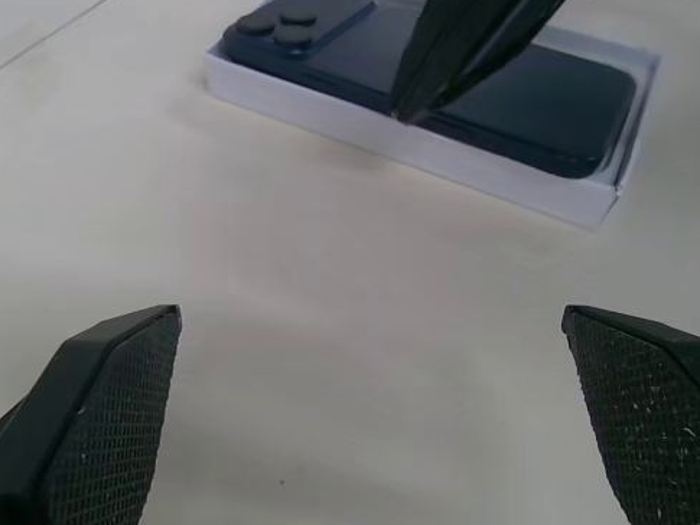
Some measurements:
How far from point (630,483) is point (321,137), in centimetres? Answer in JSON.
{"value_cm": 17.7}
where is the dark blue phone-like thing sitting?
in a white box
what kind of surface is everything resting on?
it's a plain, pale, smooth surface.
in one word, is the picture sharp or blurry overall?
blurry
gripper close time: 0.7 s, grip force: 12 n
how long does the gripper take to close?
0.7 s
